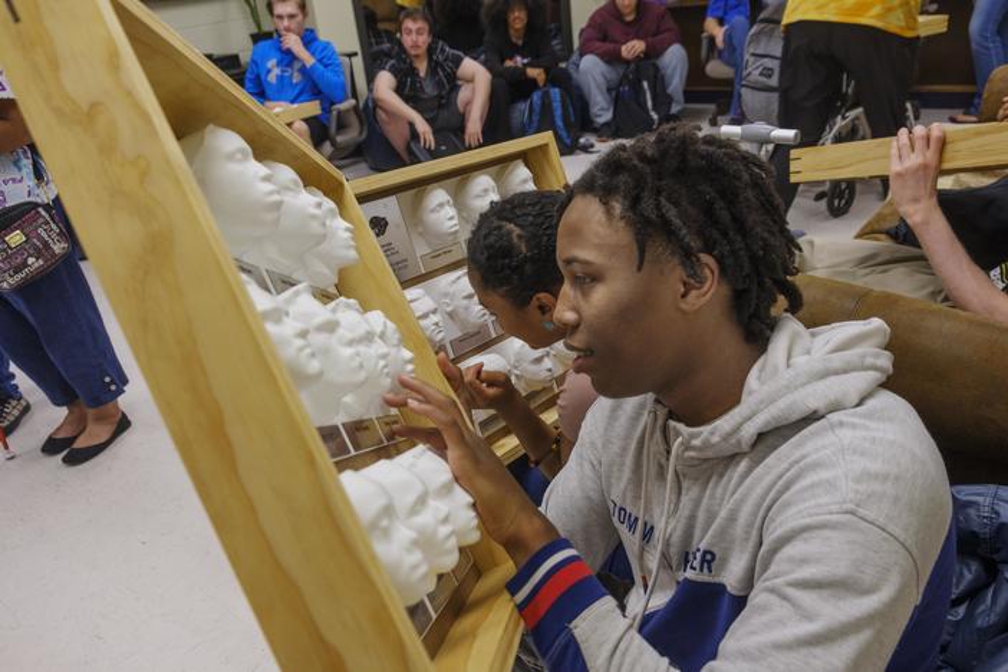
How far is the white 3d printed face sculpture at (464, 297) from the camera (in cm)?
151.5
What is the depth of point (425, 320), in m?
1.429
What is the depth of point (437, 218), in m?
1.484
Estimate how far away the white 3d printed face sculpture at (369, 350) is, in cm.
82.6
